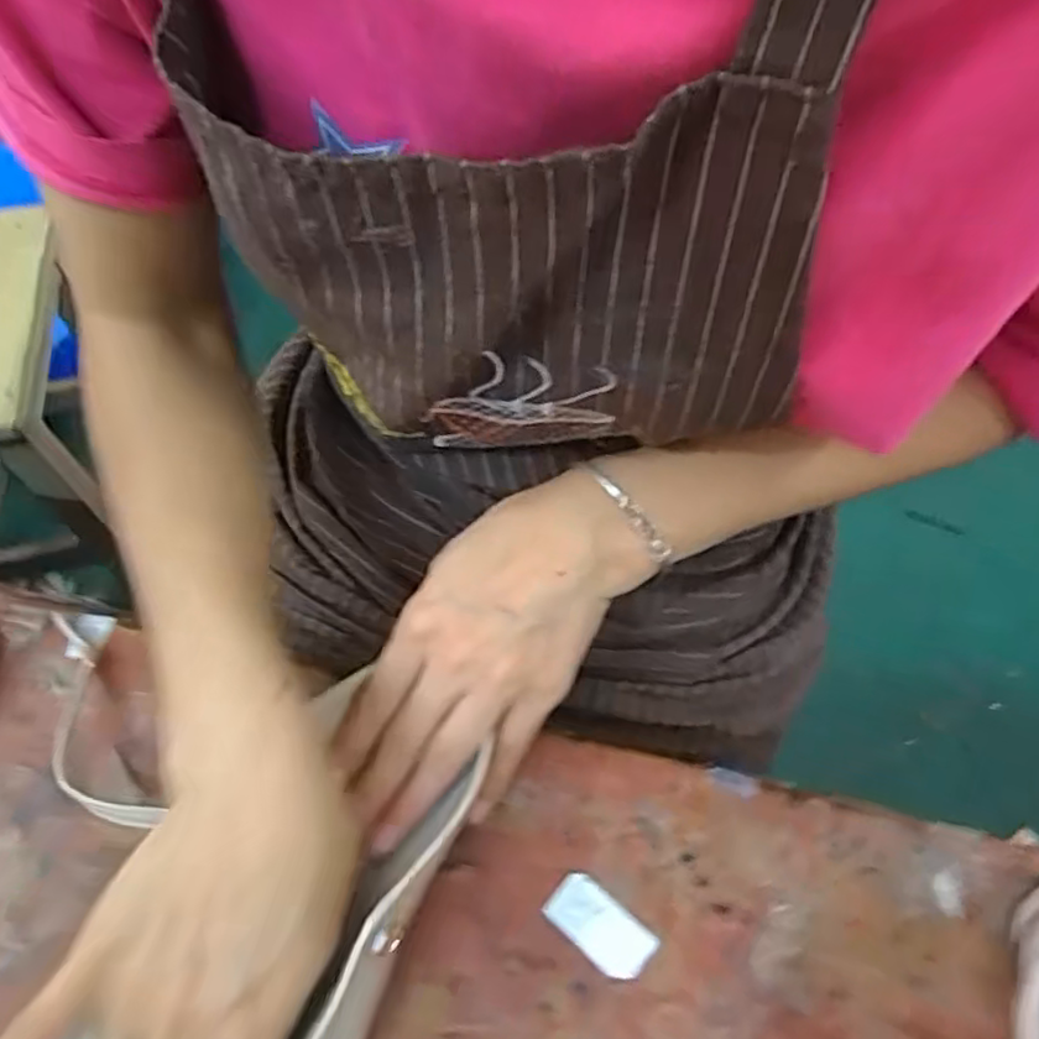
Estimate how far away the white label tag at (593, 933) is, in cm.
30.3
